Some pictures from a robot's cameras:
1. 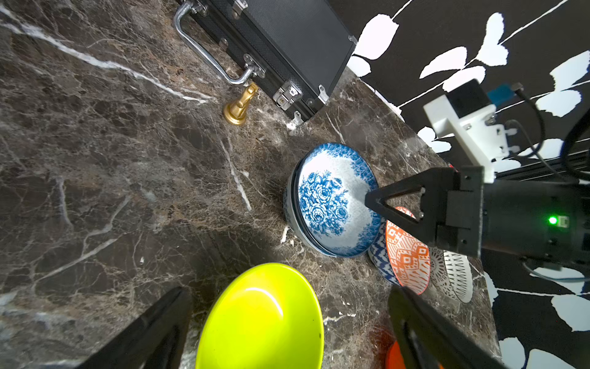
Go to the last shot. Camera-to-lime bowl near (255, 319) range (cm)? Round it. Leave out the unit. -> 20
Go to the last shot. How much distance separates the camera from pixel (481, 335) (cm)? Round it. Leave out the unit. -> 48
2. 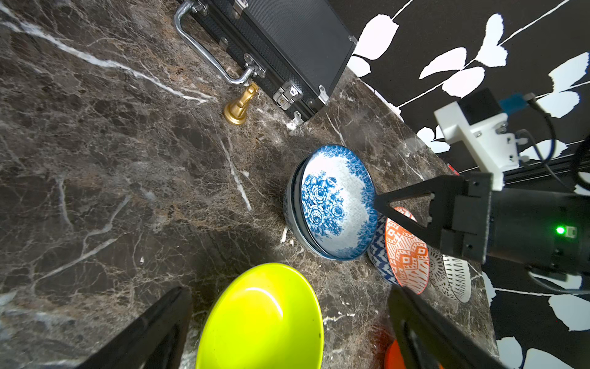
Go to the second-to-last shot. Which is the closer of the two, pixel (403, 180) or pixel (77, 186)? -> pixel (77, 186)
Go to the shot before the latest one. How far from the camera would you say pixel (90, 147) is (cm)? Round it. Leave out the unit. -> 18
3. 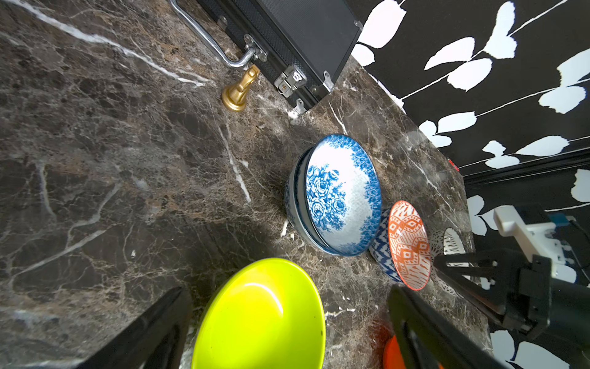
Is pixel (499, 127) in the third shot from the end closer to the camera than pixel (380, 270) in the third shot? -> Yes
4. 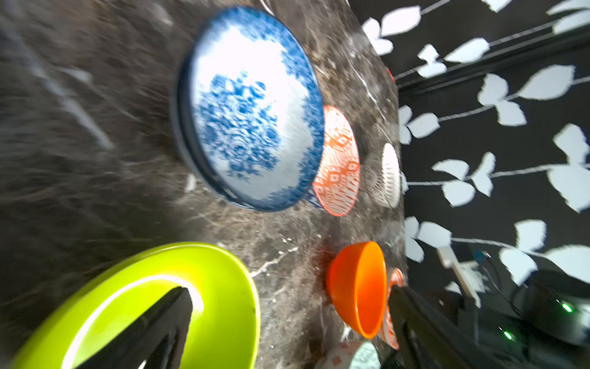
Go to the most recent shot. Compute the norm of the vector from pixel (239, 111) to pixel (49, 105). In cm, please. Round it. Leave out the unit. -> 11
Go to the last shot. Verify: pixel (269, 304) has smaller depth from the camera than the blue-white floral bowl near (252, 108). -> No
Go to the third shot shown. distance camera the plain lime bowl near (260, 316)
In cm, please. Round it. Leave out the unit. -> 20
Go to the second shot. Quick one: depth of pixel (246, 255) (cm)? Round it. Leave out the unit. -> 22
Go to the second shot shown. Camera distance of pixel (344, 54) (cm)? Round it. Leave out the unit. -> 35
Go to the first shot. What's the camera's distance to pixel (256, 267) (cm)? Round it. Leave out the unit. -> 18
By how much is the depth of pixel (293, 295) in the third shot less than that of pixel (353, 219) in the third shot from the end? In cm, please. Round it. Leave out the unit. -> 6
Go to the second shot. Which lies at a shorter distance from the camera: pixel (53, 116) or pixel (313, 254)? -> pixel (53, 116)
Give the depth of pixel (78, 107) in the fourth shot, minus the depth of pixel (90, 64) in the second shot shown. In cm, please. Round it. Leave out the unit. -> -7
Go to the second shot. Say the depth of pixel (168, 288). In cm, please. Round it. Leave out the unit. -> 18
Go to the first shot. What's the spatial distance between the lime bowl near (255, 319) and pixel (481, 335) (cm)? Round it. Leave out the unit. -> 60
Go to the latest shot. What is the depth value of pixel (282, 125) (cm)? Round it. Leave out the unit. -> 19
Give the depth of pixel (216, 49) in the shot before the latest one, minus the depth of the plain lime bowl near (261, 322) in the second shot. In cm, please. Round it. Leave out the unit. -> 4
